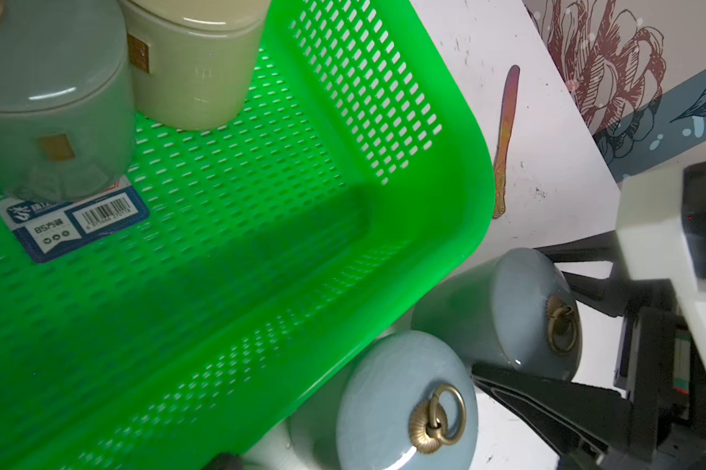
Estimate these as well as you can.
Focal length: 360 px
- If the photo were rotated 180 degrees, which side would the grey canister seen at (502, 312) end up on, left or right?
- left
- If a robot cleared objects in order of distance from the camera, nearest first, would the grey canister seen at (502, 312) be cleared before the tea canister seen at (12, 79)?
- no
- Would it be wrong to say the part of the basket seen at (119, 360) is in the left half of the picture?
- no
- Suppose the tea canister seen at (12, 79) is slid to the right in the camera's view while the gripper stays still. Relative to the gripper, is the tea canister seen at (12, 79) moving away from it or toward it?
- toward it
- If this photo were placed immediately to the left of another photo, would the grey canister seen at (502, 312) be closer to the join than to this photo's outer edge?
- yes
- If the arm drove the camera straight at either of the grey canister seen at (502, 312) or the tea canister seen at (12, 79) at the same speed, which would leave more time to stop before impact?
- the grey canister
